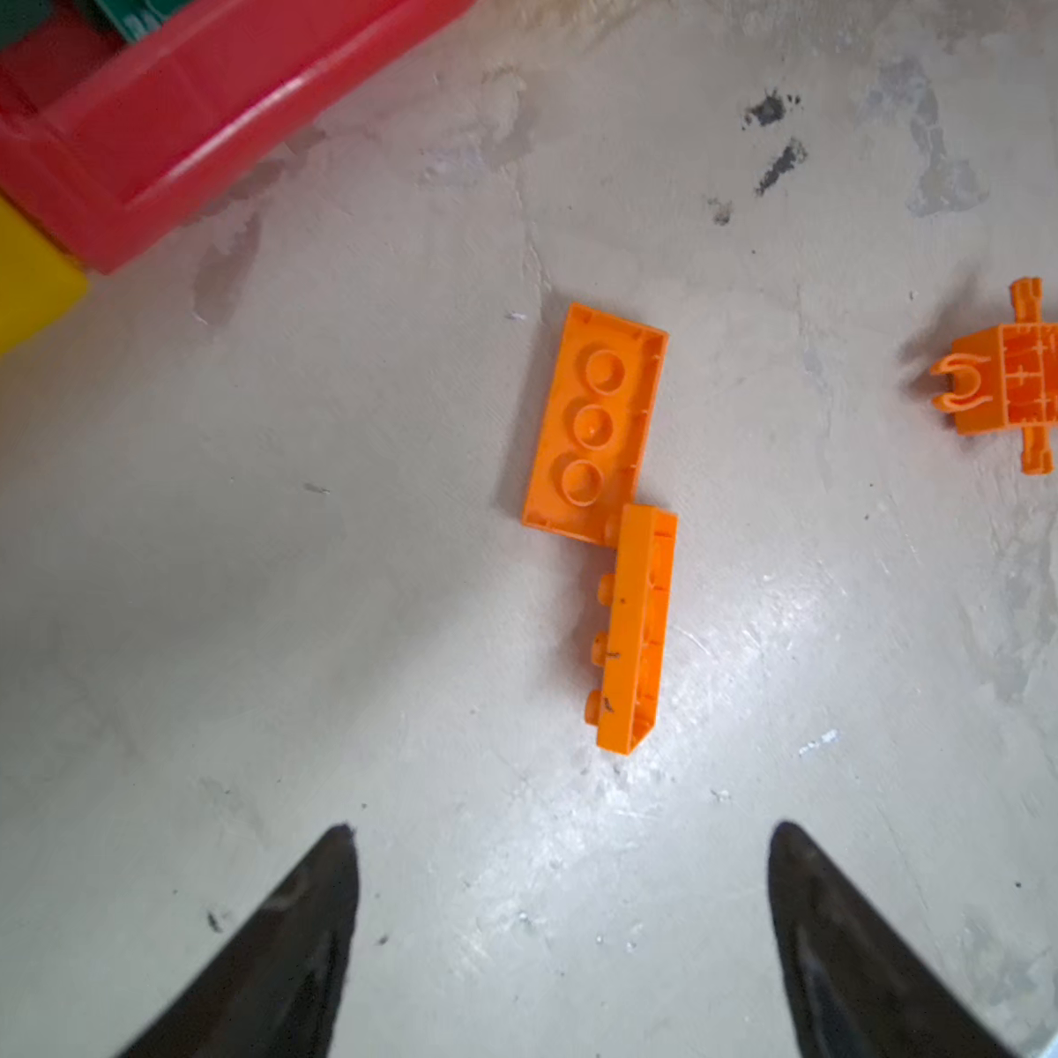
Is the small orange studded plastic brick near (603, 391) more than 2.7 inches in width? No.
